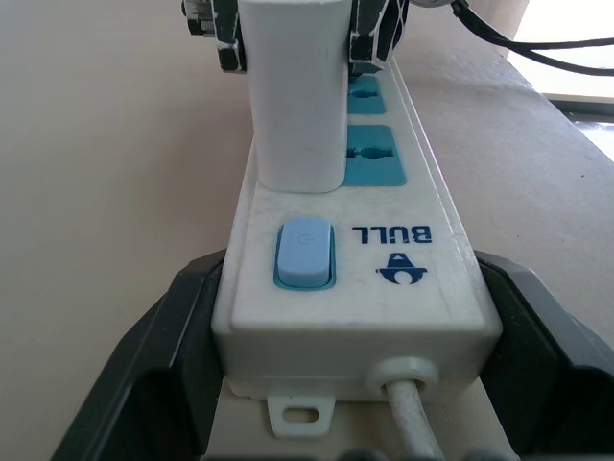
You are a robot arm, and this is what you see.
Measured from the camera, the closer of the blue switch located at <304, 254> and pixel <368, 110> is the blue switch located at <304, 254>.
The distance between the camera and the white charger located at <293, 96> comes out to 8.4 centimetres.
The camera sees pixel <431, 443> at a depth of 7.1 centimetres.
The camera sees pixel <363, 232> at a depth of 9.0 centimetres.
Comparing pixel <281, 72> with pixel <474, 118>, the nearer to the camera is pixel <281, 72>.
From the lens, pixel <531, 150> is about 18.0 centimetres away.
